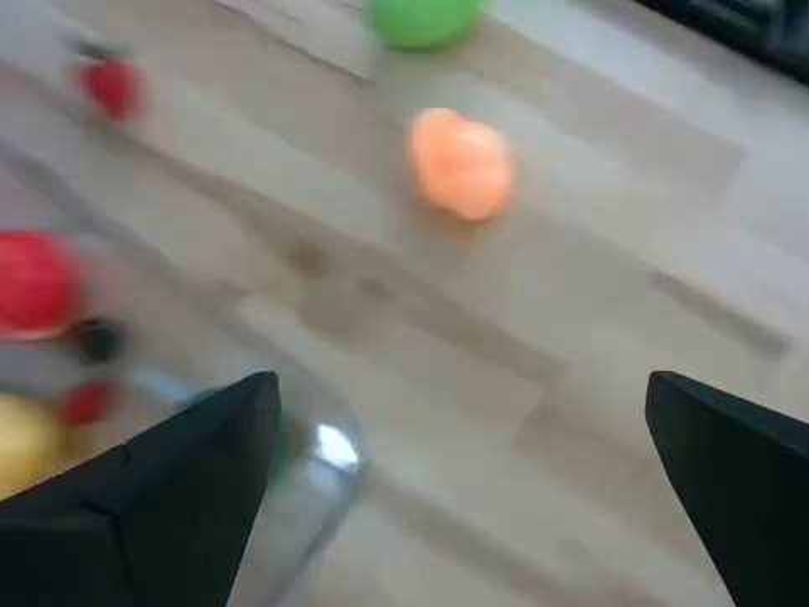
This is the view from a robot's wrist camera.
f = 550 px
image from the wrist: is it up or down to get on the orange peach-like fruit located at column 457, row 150 Camera frame says up.
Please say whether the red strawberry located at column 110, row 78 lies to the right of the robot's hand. No.
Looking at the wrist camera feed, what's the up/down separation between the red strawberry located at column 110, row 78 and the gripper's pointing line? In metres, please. Target offset 0.066 m up.
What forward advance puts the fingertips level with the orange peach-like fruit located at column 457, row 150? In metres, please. Approximately 0.196 m.
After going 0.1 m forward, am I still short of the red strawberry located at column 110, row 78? Yes.
